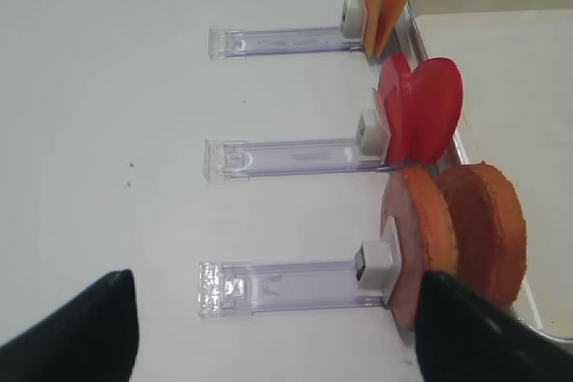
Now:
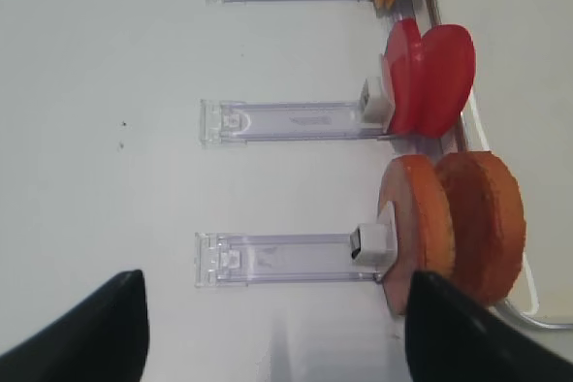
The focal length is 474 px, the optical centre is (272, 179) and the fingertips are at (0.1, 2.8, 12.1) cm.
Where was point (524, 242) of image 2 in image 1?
[525, 240]
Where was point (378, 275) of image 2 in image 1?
[385, 298]
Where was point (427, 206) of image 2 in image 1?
[426, 208]
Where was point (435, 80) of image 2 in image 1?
[427, 106]
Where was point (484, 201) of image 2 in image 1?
[482, 203]
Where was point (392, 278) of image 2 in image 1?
[398, 295]
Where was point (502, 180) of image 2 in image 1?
[498, 183]
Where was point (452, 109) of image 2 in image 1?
[444, 132]
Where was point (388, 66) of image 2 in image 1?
[381, 99]
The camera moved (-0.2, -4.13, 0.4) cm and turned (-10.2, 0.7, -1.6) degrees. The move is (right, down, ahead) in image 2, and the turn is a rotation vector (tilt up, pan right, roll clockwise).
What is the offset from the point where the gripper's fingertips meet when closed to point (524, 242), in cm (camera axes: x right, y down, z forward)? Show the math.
Same point in image 1: (525, 240)
Lens distortion: small
With the camera's turn undone = (525, 240) rotated by (10.2, -0.7, 1.6) degrees = (515, 162)
Shift in y = 162 - 242 = -80 px
Pixels from centre = 162 - 179 = -17 px
Depth = (focal length · move down - pixels from centre · move ahead) / shift = (474 · (-4.13) - (-17) · 0.4) / (-80) = (-1957.62 - (-6.8)) / (-80) = -1950.82 / (-80) = 24.4 cm
Right of the camera ≈ 12.8 cm
Down from the camera ≈ 3.2 cm
From the fingertips = (right, down, depth) - fingertips = (12.8, 3.2, 24.4) - (0.1, 2.8, 12.1) = (12.7, 0.4, 12.3) cm
Would the fingertips close on that exact spot? no
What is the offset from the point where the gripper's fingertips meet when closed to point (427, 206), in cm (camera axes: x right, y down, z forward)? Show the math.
Same point in image 1: (426, 208)
Lens distortion: small
With the camera's turn undone = (426, 208) rotated by (10.2, -0.7, 1.6) degrees = (421, 128)
Shift in y = 128 - 206 = -78 px
Pixels from centre = 128 - 179 = -51 px
Depth = (focal length · move down - pixels from centre · move ahead) / shift = (474 · (-4.13) - (-51) · 0.4) / (-78) = (-1957.62 - (-20.4)) / (-78) = -1937.22 / (-78) = 24.8 cm
Right of the camera = (x - centre x) · depth / focal length = (427 - 272) · 24.8 / 474 = 8.1 cm
Down from the camera = (y - centre y) · depth / focal length = (206 - 179) · 24.8 / 474 = 1.4 cm
From the fingertips = (right, down, depth) - fingertips = (8.1, 1.4, 24.8) - (0.1, 2.8, 12.1) = (8.0, -1.4, 12.7) cm
Would the fingertips close on that exact spot? no
